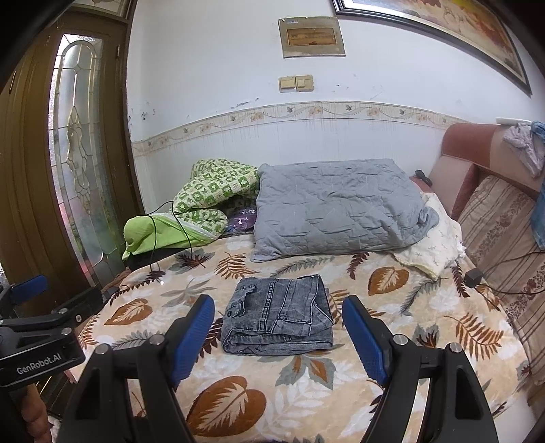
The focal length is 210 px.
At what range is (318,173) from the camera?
2.496 ft

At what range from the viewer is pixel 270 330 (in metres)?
0.363

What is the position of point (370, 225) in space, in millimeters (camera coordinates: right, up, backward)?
(302, 47, -622)

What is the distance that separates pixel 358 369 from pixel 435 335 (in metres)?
0.209

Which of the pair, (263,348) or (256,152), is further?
(256,152)

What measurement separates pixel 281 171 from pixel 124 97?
1170 millimetres

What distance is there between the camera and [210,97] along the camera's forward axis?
93.0 cm

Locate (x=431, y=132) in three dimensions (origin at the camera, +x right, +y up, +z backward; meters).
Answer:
(0.869, 0.603, -0.820)

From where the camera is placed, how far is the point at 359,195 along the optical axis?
0.677 metres

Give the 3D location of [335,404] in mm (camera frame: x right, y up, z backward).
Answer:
(98, -271, -257)

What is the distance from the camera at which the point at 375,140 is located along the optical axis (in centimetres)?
91.5

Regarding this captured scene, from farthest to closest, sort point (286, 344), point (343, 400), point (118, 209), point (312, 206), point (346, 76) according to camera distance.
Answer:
1. point (118, 209)
2. point (346, 76)
3. point (312, 206)
4. point (286, 344)
5. point (343, 400)

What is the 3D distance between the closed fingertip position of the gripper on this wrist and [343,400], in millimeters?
288

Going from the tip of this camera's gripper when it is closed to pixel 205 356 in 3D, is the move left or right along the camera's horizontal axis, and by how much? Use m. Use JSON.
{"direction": "left", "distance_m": 0.146}

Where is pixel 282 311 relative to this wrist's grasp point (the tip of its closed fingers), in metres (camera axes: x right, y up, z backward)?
(0.013, -0.114, -0.300)

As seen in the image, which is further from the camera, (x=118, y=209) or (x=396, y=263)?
(x=118, y=209)

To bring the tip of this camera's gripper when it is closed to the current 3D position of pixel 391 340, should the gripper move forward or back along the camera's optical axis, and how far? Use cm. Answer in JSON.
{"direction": "back", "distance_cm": 5.5}

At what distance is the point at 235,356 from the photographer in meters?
0.371

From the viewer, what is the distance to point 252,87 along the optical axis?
2.909 ft

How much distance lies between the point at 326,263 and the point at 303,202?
22.6 cm

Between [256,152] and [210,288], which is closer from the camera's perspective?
[210,288]

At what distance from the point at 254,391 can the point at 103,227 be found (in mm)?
1146

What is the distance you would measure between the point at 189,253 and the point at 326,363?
621 mm

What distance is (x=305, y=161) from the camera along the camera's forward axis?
1024 mm

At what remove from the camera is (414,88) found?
0.732 m

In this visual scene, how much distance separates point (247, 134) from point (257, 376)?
3.489 ft

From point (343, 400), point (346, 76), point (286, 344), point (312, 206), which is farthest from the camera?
point (346, 76)
